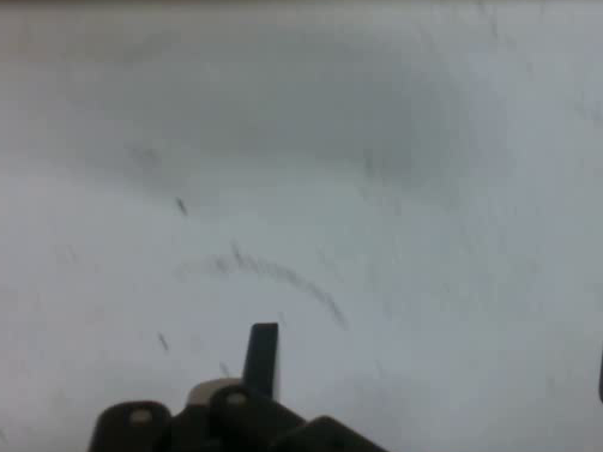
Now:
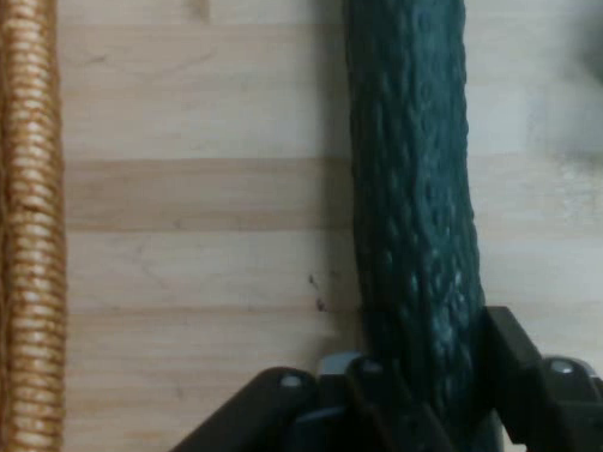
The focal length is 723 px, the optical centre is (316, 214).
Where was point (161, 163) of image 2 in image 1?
out of view
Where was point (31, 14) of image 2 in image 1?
out of view
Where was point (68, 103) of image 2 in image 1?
out of view
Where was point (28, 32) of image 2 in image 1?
out of view
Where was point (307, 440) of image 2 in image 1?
moved
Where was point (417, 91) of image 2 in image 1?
out of view
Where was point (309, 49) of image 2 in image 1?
out of view
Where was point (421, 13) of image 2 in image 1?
out of view
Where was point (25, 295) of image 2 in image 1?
out of view
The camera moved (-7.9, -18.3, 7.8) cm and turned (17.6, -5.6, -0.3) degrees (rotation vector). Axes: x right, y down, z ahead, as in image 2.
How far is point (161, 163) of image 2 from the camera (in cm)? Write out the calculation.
Match in image 1: out of view, so can't triangulate
Depth ≈ 23.7 cm
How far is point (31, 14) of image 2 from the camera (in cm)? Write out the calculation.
Match in image 1: out of view, so can't triangulate
Depth ≈ 16.5 cm
